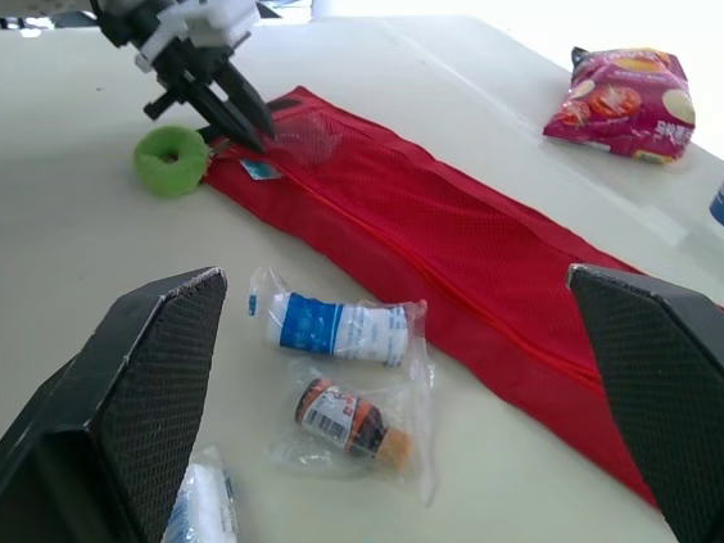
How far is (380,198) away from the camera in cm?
40.3

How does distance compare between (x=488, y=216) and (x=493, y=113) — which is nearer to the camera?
(x=488, y=216)

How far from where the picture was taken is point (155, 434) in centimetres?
6.9

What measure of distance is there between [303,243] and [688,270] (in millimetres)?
324

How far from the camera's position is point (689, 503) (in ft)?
0.232

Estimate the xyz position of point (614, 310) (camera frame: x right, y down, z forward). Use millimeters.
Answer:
(44, 7, 88)

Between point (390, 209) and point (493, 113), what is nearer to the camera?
point (390, 209)

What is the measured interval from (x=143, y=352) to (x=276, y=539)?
0.197m

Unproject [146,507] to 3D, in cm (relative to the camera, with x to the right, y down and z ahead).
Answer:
(-2.9, 3.2, 6.6)

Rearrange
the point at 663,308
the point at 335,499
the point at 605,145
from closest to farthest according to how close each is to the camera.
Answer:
the point at 663,308 < the point at 335,499 < the point at 605,145

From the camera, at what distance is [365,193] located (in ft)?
1.321

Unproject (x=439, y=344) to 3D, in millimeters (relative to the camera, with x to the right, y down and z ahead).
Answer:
(49, 46, 321)

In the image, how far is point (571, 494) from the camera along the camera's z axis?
0.264 metres

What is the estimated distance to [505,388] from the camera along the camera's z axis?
30.3 cm

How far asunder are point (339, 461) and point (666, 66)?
61.3 cm

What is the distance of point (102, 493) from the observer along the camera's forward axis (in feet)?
0.200

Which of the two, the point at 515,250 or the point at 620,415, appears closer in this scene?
the point at 620,415

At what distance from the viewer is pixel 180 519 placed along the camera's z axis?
0.213 meters

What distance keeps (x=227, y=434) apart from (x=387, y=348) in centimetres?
10.1

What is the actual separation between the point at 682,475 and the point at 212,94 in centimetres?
41.0

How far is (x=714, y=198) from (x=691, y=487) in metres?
0.518

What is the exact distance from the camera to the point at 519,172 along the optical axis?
1.634 feet

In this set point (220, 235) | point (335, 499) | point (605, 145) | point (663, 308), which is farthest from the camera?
point (605, 145)
